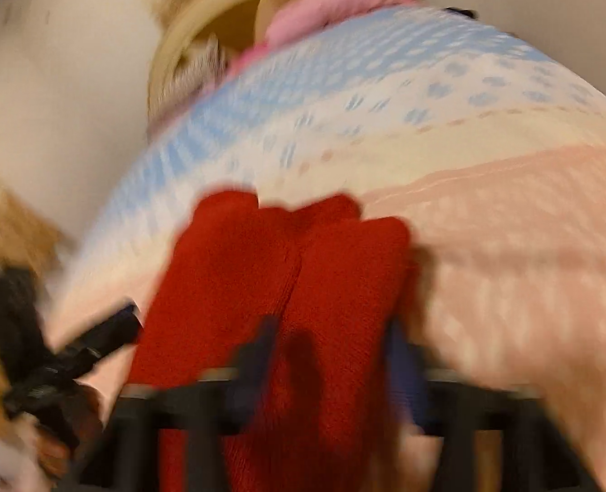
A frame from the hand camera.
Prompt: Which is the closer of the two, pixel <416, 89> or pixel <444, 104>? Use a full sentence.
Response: Comparing how far pixel <416, 89> and pixel <444, 104> are from the camera, the nearer is pixel <444, 104>.

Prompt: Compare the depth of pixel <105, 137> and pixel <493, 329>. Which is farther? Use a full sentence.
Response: Between pixel <105, 137> and pixel <493, 329>, the more distant from the lens is pixel <105, 137>.

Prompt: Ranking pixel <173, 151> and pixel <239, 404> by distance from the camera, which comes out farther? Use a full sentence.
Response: Of pixel <173, 151> and pixel <239, 404>, the more remote from the camera is pixel <173, 151>.

